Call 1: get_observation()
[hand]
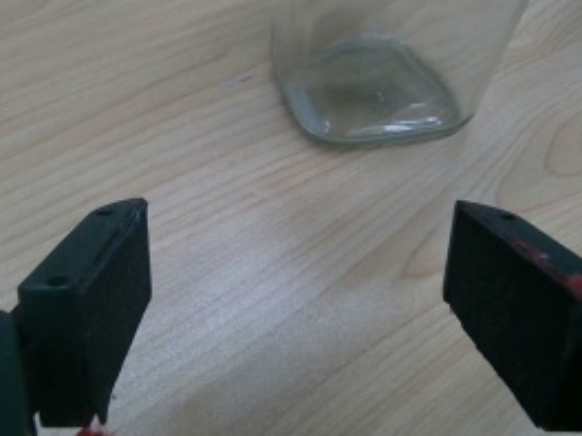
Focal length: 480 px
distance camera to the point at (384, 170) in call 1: 6.9 inches
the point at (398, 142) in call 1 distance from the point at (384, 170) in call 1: 0.7 inches
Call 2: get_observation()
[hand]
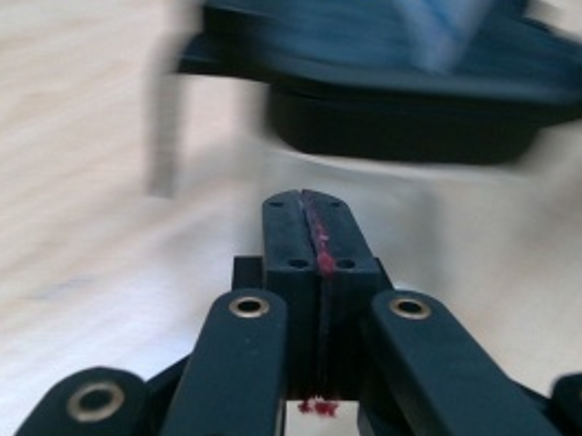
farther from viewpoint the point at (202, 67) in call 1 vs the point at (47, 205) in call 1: The point at (202, 67) in call 1
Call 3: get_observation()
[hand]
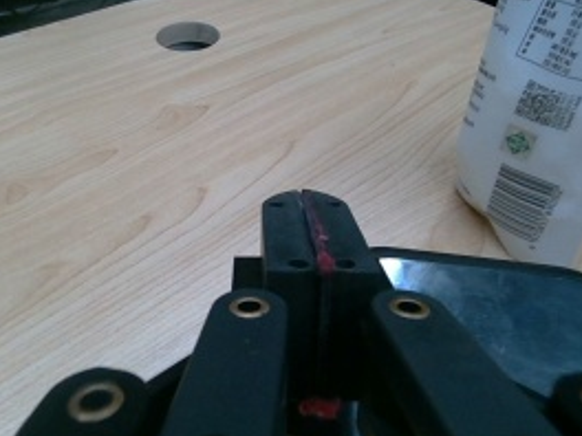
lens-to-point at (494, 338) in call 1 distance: 3.4 inches
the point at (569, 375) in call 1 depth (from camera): 2.8 inches
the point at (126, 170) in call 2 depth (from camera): 7.7 inches
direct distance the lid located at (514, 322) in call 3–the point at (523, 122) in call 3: 5.2 inches
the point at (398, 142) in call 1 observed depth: 7.3 inches
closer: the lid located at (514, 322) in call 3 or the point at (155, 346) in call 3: The lid located at (514, 322) in call 3
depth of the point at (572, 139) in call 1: 7.6 inches
